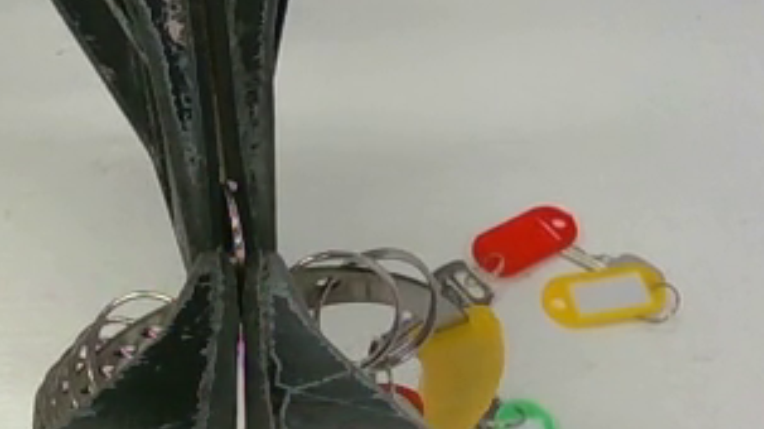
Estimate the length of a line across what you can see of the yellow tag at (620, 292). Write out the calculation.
True size ≈ 4.9 cm
Endpoints: (546, 305), (665, 285)
Size in the image = √((665 − 546)² + (305 − 285)²) = 121 px
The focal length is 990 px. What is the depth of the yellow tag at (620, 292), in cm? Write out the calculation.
Depth = focal length × true size ÷ size in the image = 990 × 4.9 ÷ 121 = 40.1 cm
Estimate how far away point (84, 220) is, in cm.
40.5
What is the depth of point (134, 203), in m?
0.411
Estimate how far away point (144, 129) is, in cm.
17.6
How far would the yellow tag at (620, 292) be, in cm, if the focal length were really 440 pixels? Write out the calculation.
Depth = focal length × true size ÷ size in the image = 440 × 4.9 ÷ 121 = 17.8 cm
